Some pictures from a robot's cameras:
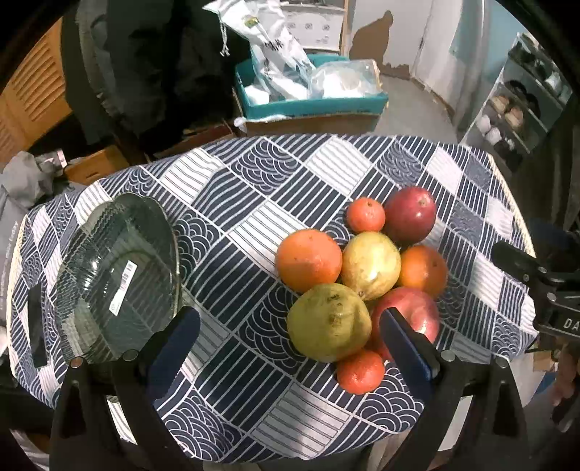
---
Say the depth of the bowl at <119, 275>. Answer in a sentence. In this image, the depth of the bowl at <119, 275> is roughly 9.1 in.
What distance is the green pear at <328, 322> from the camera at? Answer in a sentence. From the lens, the green pear at <328, 322> is about 5.8 in away.
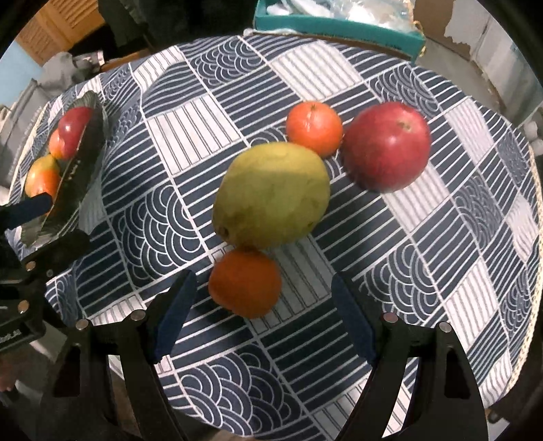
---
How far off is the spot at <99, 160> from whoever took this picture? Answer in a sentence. The distance from the camera to the spot at <99, 160> is 7.3 in.
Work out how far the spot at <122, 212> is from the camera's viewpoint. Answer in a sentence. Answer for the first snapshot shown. Measured from the camera, the spot at <122, 212> is 9.2 in away.
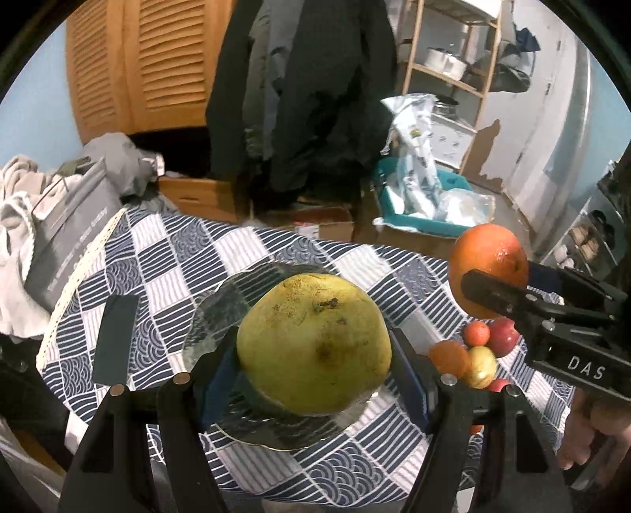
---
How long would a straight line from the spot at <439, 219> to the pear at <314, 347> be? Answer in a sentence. From the spot at <439, 219> to the pear at <314, 347> it is 24.9 in.
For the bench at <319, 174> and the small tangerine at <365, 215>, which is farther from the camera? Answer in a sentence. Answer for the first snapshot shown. Between the bench at <319, 174> and the small tangerine at <365, 215>, the one lying at greater depth is the bench.
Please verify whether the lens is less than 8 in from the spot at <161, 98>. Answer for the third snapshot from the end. No.
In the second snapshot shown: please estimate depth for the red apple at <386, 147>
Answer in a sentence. The estimated depth of the red apple at <386, 147> from the camera is 4.6 in.
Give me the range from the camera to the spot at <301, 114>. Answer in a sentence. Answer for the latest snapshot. The spot at <301, 114> has a depth from the camera of 17.4 in.
